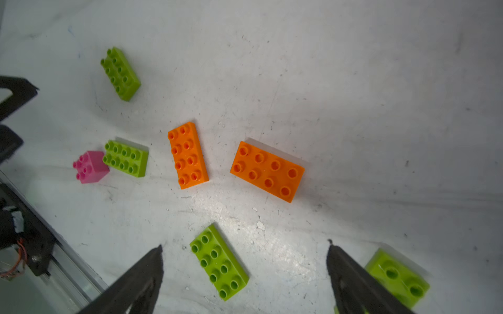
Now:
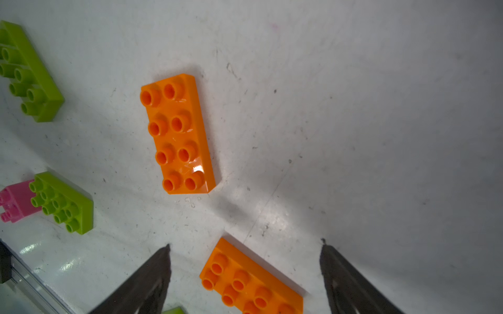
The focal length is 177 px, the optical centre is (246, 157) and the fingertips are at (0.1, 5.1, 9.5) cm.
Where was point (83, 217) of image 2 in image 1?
[141, 162]
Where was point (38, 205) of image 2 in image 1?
[108, 162]
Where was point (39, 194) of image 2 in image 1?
[110, 153]
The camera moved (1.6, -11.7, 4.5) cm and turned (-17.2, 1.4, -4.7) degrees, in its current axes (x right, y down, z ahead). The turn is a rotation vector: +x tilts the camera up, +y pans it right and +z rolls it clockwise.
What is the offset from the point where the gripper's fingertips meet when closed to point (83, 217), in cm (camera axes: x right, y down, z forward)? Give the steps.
In image 1: (141, 162)
Lens distortion: small
With the camera's turn undone = (141, 162) rotated by (17.2, -1.4, 4.7) degrees = (132, 98)
Shift in y = 98 - 217 = -119 px
Pixels from centre = 98 - 157 = -59 px
Depth = (focal length * move down - pixels from centre * move ahead) / shift = (177 * (-11.7) - (-59) * 4.5) / (-119) = (-2070.9 - (-265.5)) / (-119) = -1805.4 / (-119) = 15.2 cm
Right of the camera ≈ -14.1 cm
Down from the camera ≈ 4.8 cm
Offset = (right, down, depth) - fingertips = (-14.1, 4.8, 15.2) - (0.1, 5.1, 9.5) = (-14.2, -0.3, 5.7) cm
Would the fingertips close on that exact spot? no
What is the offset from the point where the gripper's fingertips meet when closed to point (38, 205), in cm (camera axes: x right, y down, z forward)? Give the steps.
In image 1: (108, 162)
Lens distortion: small
With the camera's turn undone = (108, 162) rotated by (17.2, -1.4, 4.7) degrees = (96, 95)
Shift in y = 95 - 205 = -110 px
Pixels from centre = 95 - 157 = -62 px
Depth = (focal length * move down - pixels from centre * move ahead) / shift = (177 * (-11.7) - (-62) * 4.5) / (-110) = (-2070.9 - (-279)) / (-110) = -1791.9 / (-110) = 16.3 cm
Right of the camera ≈ -19.3 cm
Down from the camera ≈ 4.2 cm
Offset = (right, down, depth) - fingertips = (-19.3, 4.2, 16.3) - (0.1, 5.1, 9.5) = (-19.4, -0.9, 6.8) cm
Would the fingertips close on that exact spot? no
